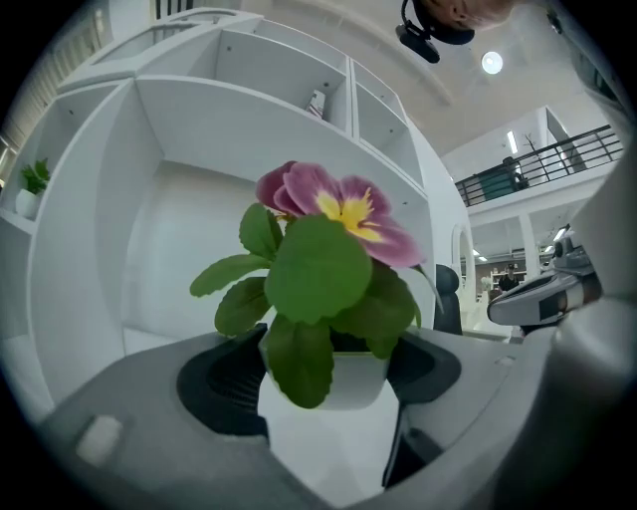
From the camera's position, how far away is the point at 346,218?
0.082 metres

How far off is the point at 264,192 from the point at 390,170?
0.299 metres

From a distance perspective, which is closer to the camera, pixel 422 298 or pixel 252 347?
pixel 252 347

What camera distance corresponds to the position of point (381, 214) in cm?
8.7

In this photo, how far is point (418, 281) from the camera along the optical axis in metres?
0.355

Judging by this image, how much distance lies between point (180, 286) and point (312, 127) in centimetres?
45.1

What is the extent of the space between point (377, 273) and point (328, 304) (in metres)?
0.032

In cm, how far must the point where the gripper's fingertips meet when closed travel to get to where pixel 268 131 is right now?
30.3

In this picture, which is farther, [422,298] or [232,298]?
[422,298]

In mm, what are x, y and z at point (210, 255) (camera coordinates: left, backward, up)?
(278, -336, -5)

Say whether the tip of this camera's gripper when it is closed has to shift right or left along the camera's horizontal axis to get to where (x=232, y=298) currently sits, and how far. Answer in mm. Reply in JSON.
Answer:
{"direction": "left", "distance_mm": 62}

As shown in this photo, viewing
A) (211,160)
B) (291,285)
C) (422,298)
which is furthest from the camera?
(422,298)

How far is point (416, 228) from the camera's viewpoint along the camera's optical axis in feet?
1.243

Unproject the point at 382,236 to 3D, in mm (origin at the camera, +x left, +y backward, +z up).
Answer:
(-35, -79, 9)

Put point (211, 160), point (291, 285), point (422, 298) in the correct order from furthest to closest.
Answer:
point (422, 298)
point (211, 160)
point (291, 285)

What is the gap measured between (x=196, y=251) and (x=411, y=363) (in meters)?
0.449

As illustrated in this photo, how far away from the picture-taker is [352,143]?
0.230m

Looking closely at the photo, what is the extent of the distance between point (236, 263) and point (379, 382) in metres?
0.127

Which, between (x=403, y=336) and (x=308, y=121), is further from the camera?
(x=308, y=121)

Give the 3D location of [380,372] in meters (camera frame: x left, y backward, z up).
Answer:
(-0.041, -0.082, -0.080)

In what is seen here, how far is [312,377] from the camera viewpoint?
62 mm

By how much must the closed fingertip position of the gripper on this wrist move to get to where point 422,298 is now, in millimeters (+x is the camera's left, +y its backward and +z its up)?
(-262, -230, -64)

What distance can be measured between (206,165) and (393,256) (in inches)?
17.83

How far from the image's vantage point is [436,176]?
1.128 meters

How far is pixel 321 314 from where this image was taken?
0.211 ft

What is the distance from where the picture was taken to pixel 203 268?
0.325m

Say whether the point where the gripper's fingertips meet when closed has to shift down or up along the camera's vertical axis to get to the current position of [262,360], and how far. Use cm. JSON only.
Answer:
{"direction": "down", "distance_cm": 2.3}
